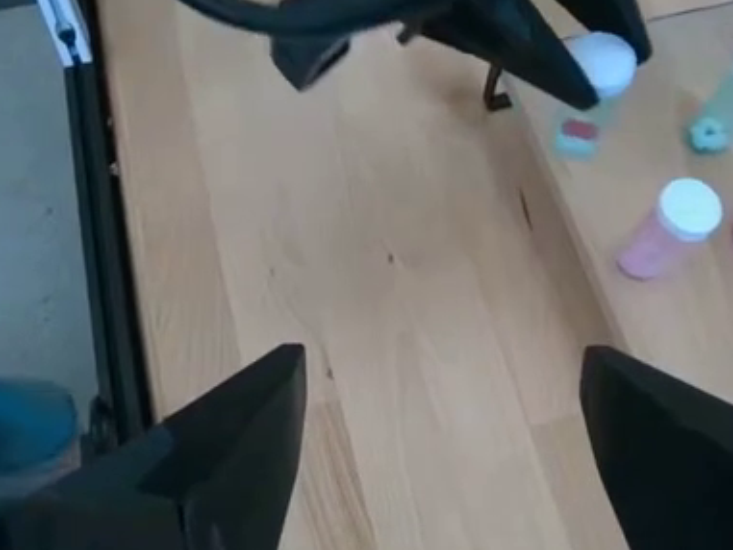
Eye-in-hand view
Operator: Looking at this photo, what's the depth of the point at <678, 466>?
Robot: That's 0.079 metres.
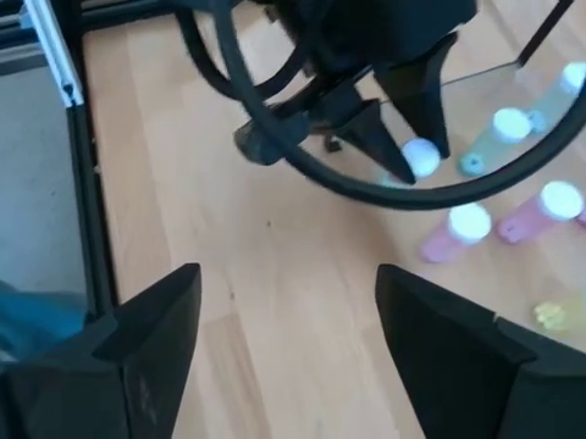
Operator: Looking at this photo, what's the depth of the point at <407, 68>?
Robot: That's 0.255 metres.
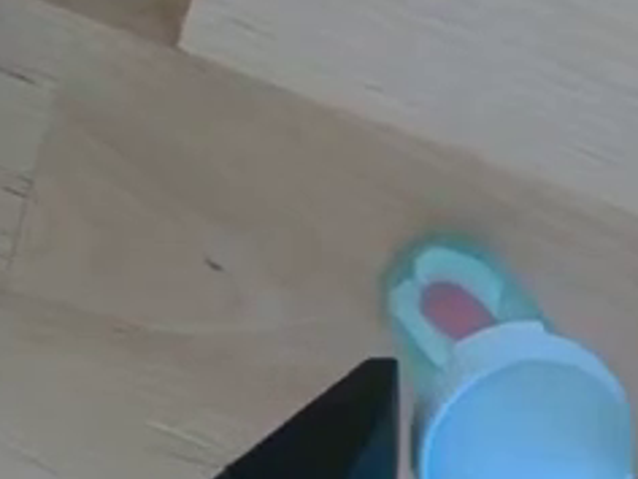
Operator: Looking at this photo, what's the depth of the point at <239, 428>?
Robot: That's 0.163 metres.
